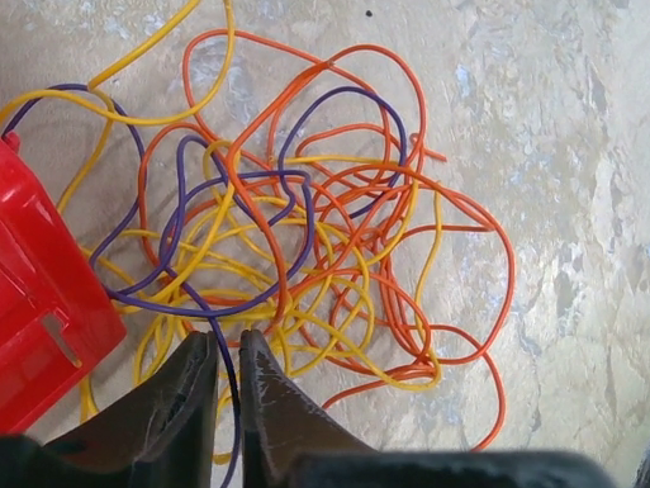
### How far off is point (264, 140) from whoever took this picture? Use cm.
20.6

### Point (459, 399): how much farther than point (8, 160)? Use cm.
14.8

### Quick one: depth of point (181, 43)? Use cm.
19.4

